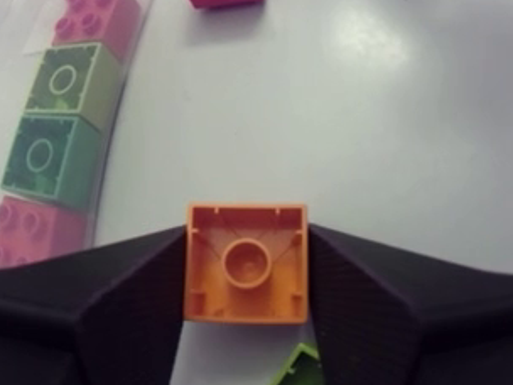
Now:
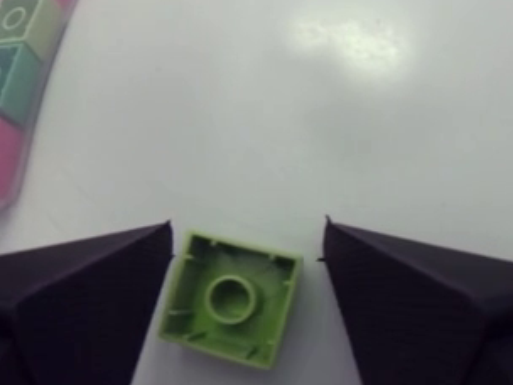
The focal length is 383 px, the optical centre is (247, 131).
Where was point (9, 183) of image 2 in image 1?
hidden
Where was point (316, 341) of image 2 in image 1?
out of view
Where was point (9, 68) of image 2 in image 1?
[63, 149]
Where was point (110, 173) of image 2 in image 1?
hidden
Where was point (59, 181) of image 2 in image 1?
hidden
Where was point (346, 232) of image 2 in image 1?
on the gripper
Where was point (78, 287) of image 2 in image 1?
on the gripper
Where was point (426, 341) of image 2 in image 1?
on the gripper
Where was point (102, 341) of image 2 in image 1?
on the gripper
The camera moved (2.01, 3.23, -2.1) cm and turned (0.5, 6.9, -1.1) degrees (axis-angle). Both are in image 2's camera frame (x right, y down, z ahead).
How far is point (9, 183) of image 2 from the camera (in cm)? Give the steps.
Match in image 1: hidden, so can't triangulate
Depth by eye ≈ 13.8 cm
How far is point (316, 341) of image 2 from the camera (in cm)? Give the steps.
Match in image 1: out of view, so can't triangulate
Depth by eye ≈ 10.2 cm
